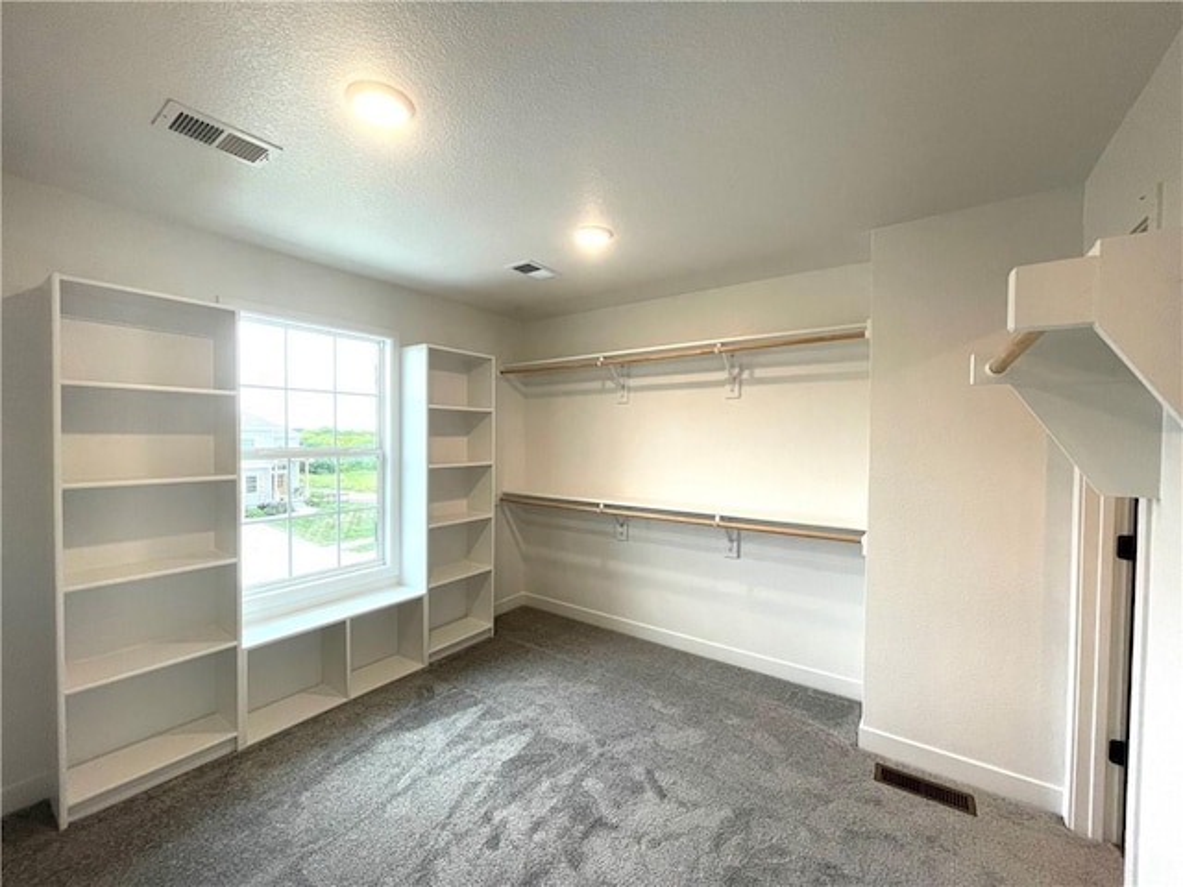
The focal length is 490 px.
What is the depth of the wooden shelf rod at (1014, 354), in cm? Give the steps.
Edges: (1035, 331), (991, 375)
Physical size ≈ 13.3 cm
Size in pixels = √((1035 - 991)² + (375 - 331)²) = 62 px
Distance = focal length · physical size / size in pixels = 490 · 13.3 / 62 = 105.1 cm
